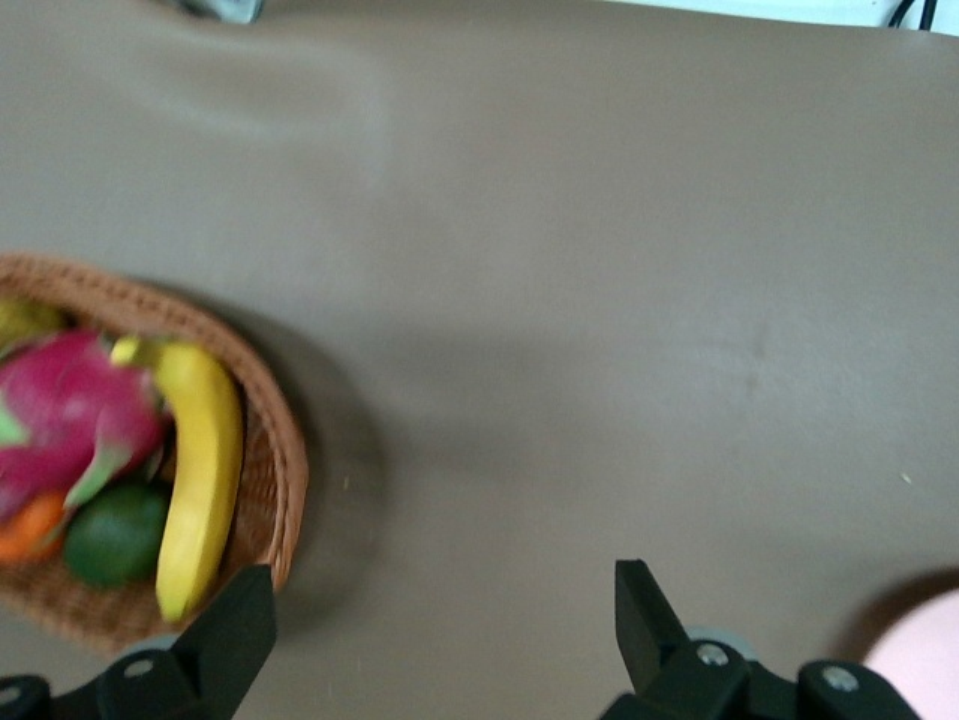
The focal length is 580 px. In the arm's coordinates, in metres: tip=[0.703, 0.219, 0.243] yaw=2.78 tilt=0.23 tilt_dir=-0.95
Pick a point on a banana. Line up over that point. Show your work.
Banana: pixel (201, 474)
Going straight down, the gripper lands at: (533, 451)
Offset right in the image ~ -0.215 m
Offset up in the image ~ -0.010 m
Image right, in the arm's axes = (cos(yaw), sin(yaw)) = (cos(2.78), sin(2.78)) = (-0.935, 0.354)
Image up, in the arm's axes = (-sin(yaw), cos(yaw)) = (-0.354, -0.935)
Move = offset right * image right + offset up * image up = -0.215 * (-0.935, 0.354) + (-0.010) * (-0.354, -0.935) = (0.205, -0.067) m
Goal = tip + move = (0.703, 0.219) + (0.205, -0.067) = (0.908, 0.152) m
Distance to move = sqrt(0.205**2 + (-0.067)**2) = 0.216 m
Lined up already (within 0.02 m)? 0.216 >= 0.02, so no
